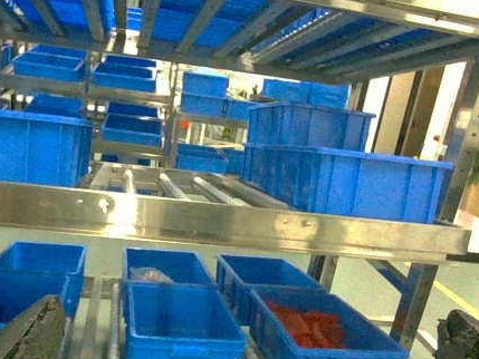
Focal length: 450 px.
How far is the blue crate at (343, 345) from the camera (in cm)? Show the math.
Actual size ≈ 46.0 cm
Edge pixels: (255, 342), (401, 347)
Apparent size = √((401 − 255)² + (347 − 342)²) = 146 px
Depth = focal length × actual size / apparent size = 450 × 46.0 / 146 = 141.8 cm
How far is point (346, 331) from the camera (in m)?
1.601
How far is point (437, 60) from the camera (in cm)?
130.8
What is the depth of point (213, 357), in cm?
125.2
